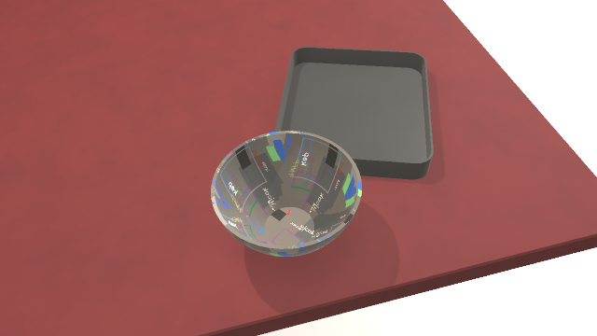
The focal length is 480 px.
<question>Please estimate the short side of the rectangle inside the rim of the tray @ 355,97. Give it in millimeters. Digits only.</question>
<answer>172</answer>
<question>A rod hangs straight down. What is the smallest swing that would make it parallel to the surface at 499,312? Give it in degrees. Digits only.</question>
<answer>90</answer>
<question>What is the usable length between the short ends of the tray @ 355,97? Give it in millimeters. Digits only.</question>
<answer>194</answer>
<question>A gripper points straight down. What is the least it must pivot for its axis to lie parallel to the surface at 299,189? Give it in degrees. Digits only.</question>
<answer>38</answer>
